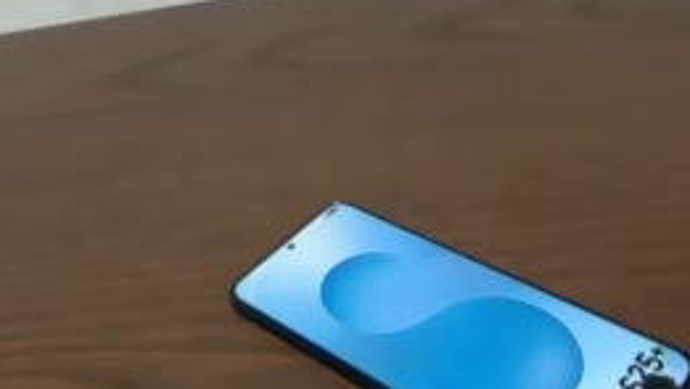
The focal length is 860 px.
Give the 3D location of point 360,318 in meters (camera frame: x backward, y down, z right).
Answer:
(-0.334, 0.046, 0.004)

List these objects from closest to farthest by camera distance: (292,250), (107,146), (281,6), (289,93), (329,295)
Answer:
(329,295), (292,250), (107,146), (289,93), (281,6)

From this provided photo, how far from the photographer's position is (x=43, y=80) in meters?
0.52

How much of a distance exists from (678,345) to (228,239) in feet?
0.60

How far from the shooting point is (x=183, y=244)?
0.39 m

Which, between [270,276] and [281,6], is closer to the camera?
[270,276]

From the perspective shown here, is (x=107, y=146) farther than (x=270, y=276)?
Yes

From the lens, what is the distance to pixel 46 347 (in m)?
0.34

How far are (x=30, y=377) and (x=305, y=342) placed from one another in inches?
4.22

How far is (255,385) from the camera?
0.32 metres

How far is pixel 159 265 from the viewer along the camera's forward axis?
1.233 feet

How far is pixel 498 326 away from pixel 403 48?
0.24 metres

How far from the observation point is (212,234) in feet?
1.28

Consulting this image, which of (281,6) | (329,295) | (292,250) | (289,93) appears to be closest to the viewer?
(329,295)

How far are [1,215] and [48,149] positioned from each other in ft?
0.19

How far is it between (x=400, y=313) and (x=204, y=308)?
0.262 feet

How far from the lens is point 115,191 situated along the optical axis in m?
0.42

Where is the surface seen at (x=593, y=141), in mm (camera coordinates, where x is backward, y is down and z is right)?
(-437, -26, 117)

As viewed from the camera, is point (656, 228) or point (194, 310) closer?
point (194, 310)

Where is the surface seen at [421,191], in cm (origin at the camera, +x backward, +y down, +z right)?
(-41.1, -0.2, 3.4)

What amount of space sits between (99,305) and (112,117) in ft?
0.51

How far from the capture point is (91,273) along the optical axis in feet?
1.22

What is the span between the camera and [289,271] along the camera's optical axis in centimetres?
35.7
